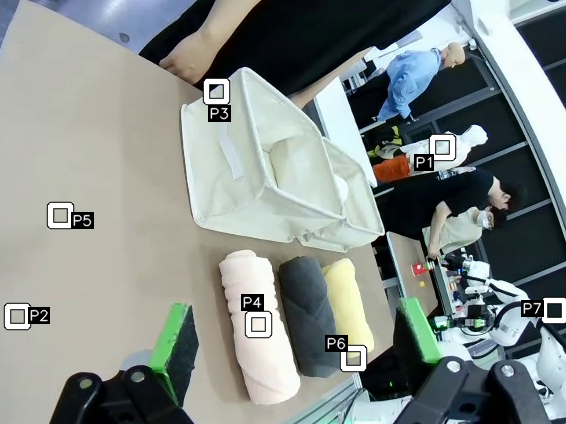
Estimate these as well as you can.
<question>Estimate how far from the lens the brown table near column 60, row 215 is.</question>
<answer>32.6 centimeters.</answer>
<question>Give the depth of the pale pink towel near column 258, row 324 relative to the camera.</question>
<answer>46.0 centimeters.</answer>
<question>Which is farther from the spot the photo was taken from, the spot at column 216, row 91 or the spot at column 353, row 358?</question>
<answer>The spot at column 353, row 358.</answer>
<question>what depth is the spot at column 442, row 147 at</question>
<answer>304.2 centimeters.</answer>
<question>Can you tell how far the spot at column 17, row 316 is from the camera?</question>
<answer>25.0 centimeters.</answer>
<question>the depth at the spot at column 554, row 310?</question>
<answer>309.1 centimeters.</answer>
